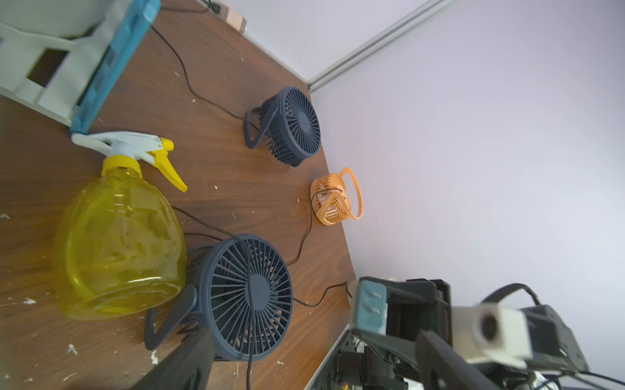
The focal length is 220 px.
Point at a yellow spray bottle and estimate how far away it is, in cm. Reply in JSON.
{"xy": [120, 262], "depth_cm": 16.5}
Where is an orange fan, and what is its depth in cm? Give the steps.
Pixel: (333, 203)
Endpoints: (330, 174), (341, 221)
Apparent size = sqrt((341 - 330)^2 + (221 - 174)^2) = 48 px
True size ≈ 12.0 cm
Depth = focal length * true size / apparent size = 220 * 12.0 / 48 = 55.0 cm
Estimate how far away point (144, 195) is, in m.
0.196
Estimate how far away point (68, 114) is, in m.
0.209
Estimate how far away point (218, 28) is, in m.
0.450
